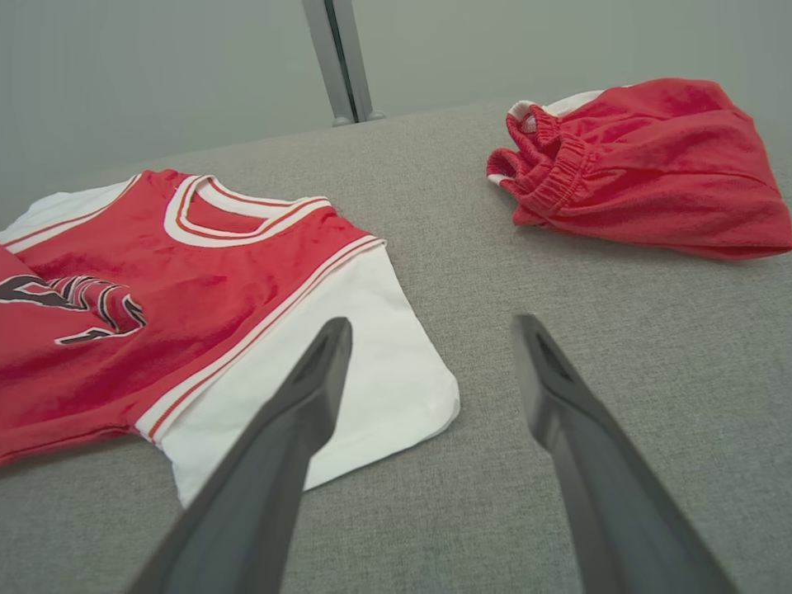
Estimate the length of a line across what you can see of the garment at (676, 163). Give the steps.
Actual size ≈ 15.9 cm
Opposite edges: (510, 135), (774, 180)
Size in the image = sqrt((774 - 510)^2 + (180 - 135)^2) = 268 px
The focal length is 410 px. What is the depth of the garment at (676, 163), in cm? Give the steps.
Depth = focal length * actual size / size in the image = 410 * 15.9 / 268 = 24.3 cm
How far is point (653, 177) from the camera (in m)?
0.23
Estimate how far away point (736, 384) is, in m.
0.19
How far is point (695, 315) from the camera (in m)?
0.22
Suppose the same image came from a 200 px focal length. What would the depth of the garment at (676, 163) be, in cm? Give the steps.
Depth = focal length * actual size / size in the image = 200 * 15.9 / 268 = 11.9 cm
